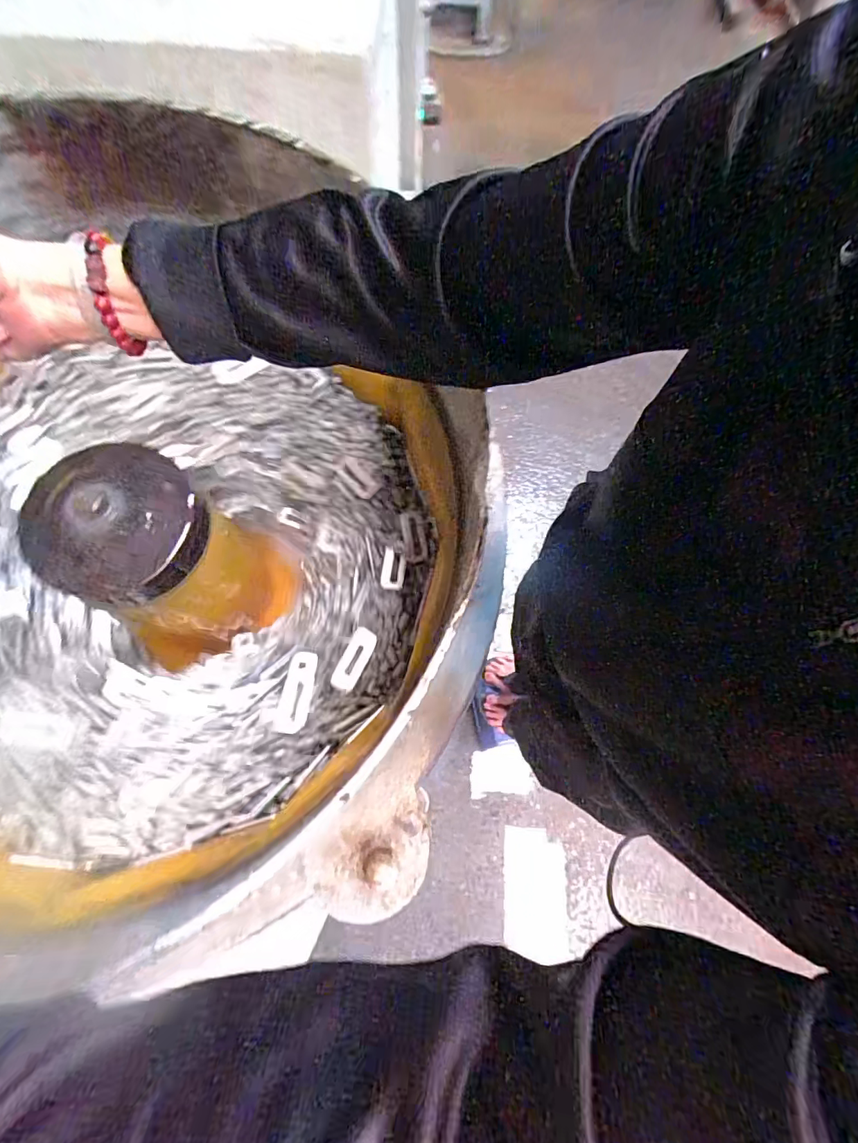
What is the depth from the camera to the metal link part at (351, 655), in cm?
52.9
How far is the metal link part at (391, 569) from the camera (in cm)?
58.1
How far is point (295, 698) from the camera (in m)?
0.511
